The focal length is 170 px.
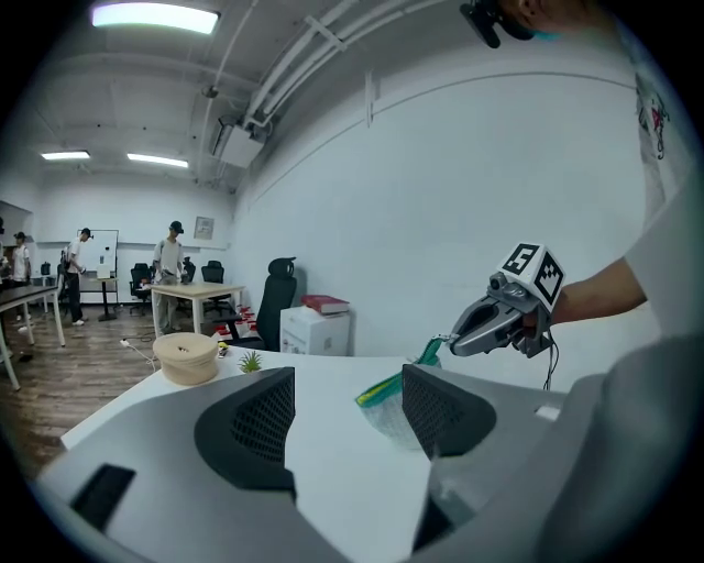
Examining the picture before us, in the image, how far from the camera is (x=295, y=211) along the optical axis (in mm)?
1433

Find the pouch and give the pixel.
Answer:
[387,403]

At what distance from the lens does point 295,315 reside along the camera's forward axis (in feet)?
2.74

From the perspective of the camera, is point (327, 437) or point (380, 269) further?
point (380, 269)

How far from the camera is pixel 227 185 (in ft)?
11.05

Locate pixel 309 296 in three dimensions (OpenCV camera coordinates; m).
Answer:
(-0.264, 0.084, 1.014)

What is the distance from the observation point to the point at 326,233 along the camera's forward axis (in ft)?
3.69

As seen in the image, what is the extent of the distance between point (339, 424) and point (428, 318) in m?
0.54

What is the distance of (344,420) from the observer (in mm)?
309

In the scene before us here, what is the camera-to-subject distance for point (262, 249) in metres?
1.99

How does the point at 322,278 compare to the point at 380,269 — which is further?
the point at 322,278

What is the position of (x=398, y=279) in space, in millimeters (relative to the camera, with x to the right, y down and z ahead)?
(220, -15, 774)

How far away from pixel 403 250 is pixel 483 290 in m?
0.39

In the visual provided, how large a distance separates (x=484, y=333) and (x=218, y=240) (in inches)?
206.06

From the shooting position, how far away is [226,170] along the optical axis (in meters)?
2.79

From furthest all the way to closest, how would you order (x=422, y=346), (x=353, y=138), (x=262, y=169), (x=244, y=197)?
(x=244, y=197) → (x=262, y=169) → (x=353, y=138) → (x=422, y=346)

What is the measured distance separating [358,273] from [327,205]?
581 mm

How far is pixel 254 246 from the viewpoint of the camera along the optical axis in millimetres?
2225
